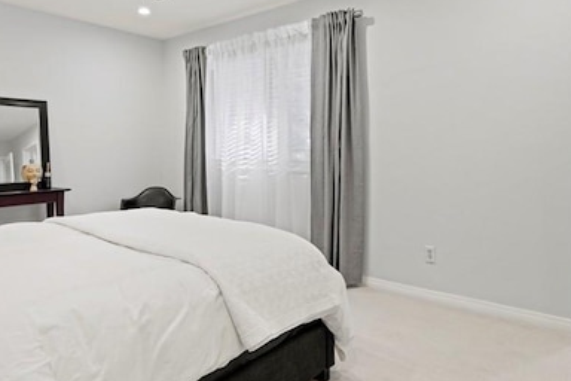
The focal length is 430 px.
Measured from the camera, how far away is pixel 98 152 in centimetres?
475

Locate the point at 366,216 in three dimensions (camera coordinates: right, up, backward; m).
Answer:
(0.69, -0.21, -3.73)

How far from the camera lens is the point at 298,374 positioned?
2038 millimetres

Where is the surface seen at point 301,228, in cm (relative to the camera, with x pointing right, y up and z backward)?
(14, -35, -412)

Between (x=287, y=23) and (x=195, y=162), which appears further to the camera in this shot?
(x=195, y=162)

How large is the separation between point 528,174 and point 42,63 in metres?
4.43

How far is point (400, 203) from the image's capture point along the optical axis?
3542mm

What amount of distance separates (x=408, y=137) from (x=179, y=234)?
208 centimetres

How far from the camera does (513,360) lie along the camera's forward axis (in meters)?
2.51

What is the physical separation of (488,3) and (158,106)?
12.7 ft

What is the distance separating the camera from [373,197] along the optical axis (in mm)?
3679

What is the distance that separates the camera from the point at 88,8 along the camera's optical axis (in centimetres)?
406

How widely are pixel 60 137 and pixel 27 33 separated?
1065 mm

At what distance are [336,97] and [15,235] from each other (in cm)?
256

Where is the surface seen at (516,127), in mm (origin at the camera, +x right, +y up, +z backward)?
(1580, 441, -2975)

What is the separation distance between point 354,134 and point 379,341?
1.65 meters

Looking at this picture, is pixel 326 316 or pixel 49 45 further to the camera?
pixel 49 45

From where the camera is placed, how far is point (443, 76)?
3.25 meters

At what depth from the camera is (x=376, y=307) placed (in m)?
3.30

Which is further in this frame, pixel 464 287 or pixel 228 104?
pixel 228 104

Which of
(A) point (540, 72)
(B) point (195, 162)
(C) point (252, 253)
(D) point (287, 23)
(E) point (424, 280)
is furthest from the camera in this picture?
(B) point (195, 162)

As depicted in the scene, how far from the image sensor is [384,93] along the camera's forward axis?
3.55 metres

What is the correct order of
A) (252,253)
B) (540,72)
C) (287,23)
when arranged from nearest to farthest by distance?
1. (252,253)
2. (540,72)
3. (287,23)
